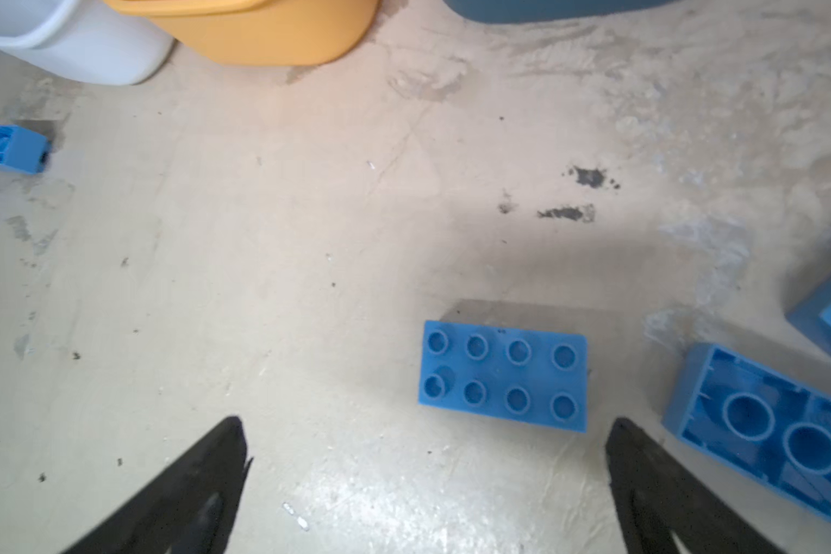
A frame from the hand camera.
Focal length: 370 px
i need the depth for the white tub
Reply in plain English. The depth of the white tub is 0.301 m.
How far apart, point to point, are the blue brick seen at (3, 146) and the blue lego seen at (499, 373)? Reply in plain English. From the blue brick seen at (3, 146) to the blue lego seen at (499, 373) it is 0.412 m.
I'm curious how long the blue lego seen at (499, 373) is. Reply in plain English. Physically, the blue lego seen at (499, 373) is about 0.062 m in length.
